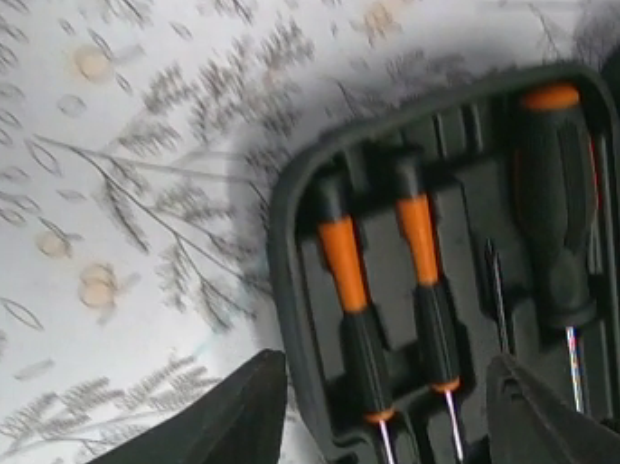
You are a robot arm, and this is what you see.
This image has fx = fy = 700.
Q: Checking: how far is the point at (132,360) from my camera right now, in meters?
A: 0.237
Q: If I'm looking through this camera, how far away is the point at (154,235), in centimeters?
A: 23.2
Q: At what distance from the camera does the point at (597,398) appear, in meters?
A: 0.299
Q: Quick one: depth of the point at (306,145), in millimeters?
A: 246
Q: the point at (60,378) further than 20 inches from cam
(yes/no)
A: No
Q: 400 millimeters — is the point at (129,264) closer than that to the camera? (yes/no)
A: Yes
